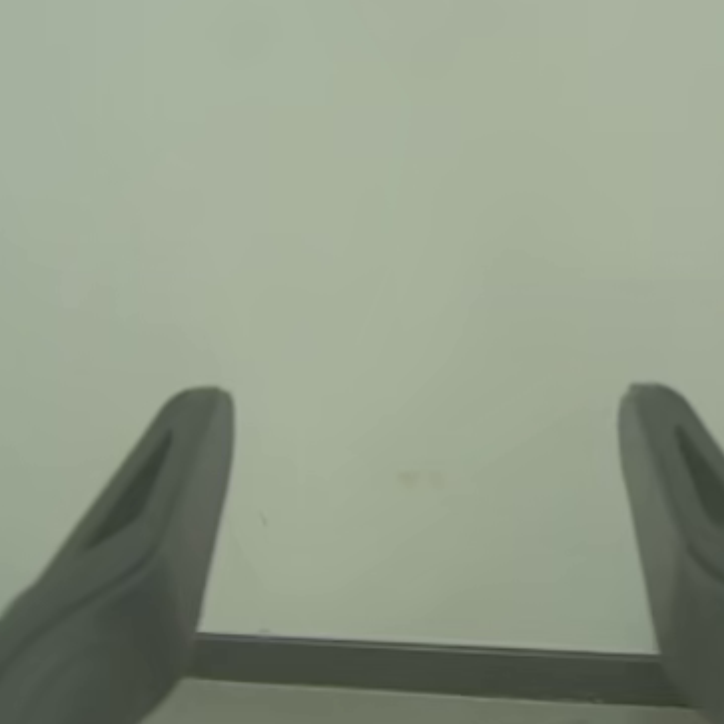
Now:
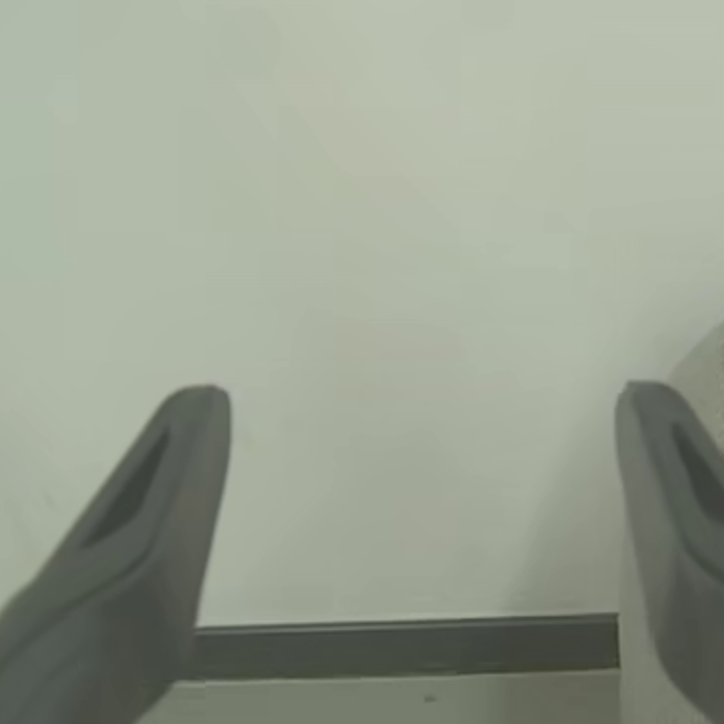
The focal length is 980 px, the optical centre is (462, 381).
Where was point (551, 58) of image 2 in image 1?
out of view
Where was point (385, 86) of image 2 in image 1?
[597, 202]
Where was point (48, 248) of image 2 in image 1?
[302, 315]
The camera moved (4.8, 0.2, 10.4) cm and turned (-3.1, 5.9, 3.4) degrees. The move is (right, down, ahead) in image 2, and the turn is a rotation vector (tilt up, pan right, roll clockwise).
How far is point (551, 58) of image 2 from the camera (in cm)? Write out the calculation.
Match in image 1: out of view, so can't triangulate
Depth ≈ 44.5 cm
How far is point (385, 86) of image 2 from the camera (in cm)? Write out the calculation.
Match in image 1: (597, 202)
Lens distortion: small
Corrected for the turn = (597, 202) rotated by (3.1, -5.9, -3.4) degrees = (484, 144)
Shift in x = 484 - 385 = 99 px
Pixels from centre = 484 - 462 = 22 px
Depth = (focal length · move right - pixels from centre · move ahead) / shift = (980 · 4.8 - 22 · 10.4) / 99 = (4704 - 228.8) / 99 = 4475.2 / 99 = 45.2 cm
